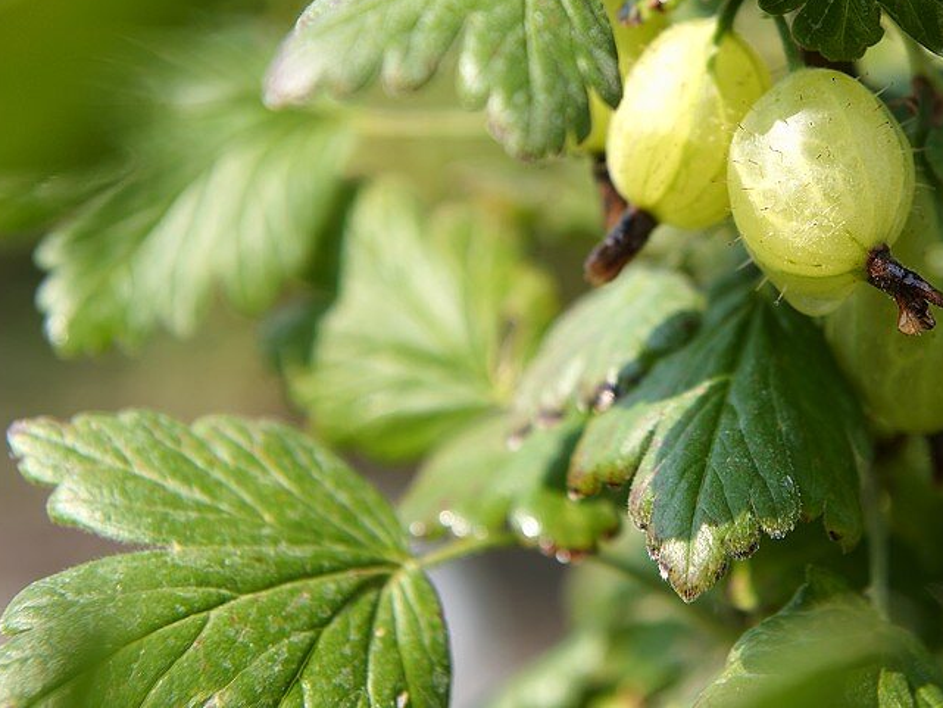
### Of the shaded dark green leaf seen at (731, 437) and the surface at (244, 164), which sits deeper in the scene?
surface at (244, 164)

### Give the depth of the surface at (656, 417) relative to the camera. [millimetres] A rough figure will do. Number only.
176

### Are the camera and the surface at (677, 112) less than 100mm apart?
nope

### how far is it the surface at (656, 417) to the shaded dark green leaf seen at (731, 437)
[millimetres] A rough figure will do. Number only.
9

